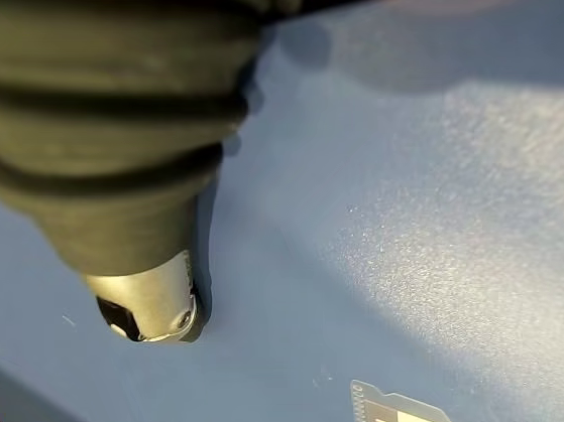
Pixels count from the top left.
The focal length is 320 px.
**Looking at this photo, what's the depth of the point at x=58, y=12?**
Roughly 5.3 cm

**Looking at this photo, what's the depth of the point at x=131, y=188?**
Roughly 8.4 cm

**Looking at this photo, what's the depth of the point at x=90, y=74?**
Roughly 6.3 cm

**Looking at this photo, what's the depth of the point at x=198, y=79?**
Roughly 7.5 cm

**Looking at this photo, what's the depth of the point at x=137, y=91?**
Roughly 6.9 cm

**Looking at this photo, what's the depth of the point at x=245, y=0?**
Roughly 7.4 cm

